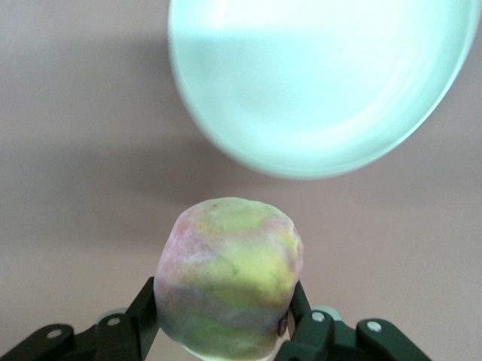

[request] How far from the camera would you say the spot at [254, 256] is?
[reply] 117 mm
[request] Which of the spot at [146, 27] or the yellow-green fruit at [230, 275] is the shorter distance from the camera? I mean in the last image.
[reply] the yellow-green fruit at [230, 275]
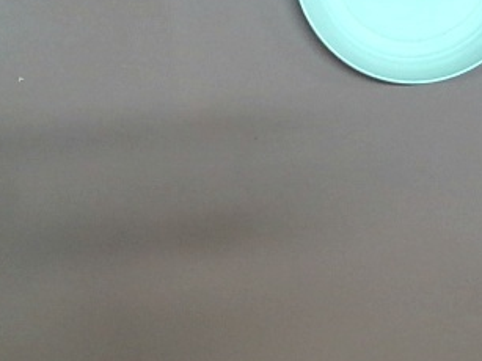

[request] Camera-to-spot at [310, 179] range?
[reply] 608 mm
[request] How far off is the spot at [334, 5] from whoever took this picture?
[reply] 559 mm
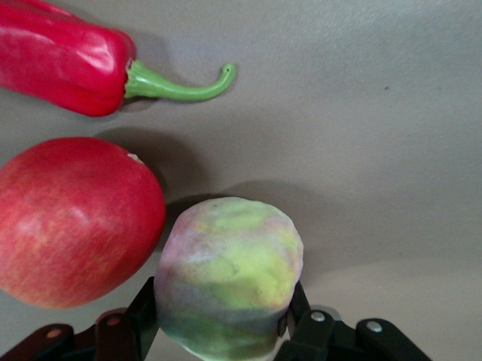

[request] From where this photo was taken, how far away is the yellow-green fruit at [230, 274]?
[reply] 112 mm
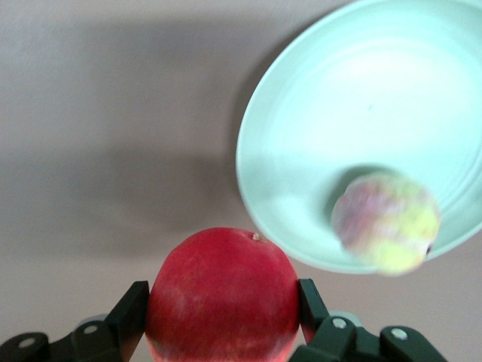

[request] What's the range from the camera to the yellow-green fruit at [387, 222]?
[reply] 204 mm
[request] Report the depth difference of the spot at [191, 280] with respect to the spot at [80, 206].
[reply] -164 mm
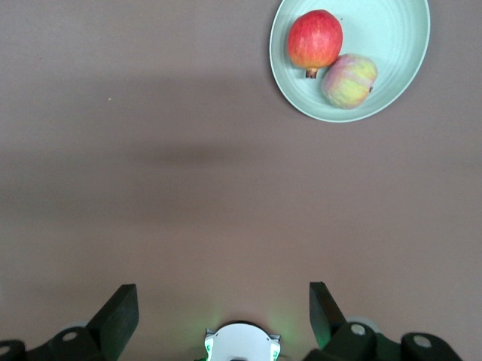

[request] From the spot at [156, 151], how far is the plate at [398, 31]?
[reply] 435 mm
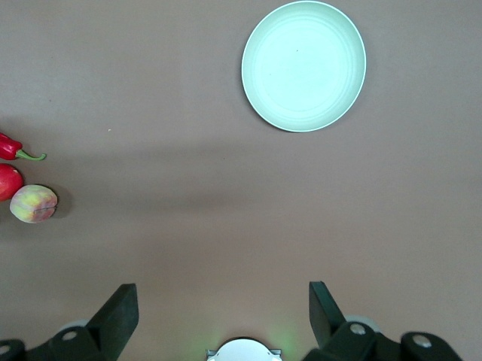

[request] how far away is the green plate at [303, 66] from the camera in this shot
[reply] 543 mm
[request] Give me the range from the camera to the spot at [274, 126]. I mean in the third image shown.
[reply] 153 mm
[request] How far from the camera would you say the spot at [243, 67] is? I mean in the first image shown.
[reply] 251 mm
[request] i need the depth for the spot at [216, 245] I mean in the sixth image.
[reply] 646 mm
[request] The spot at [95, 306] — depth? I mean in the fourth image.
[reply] 351 mm
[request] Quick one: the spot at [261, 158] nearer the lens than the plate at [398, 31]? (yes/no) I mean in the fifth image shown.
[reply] no
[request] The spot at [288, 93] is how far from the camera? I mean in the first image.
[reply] 259 mm
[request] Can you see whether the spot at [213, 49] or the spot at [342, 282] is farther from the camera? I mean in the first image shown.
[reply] the spot at [342, 282]
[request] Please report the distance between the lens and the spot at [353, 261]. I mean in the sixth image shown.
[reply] 647 mm
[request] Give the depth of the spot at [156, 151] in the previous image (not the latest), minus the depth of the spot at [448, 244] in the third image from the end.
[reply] 283 mm
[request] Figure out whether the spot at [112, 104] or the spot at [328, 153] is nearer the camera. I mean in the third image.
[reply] the spot at [112, 104]
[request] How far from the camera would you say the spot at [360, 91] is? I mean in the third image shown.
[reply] 145 mm
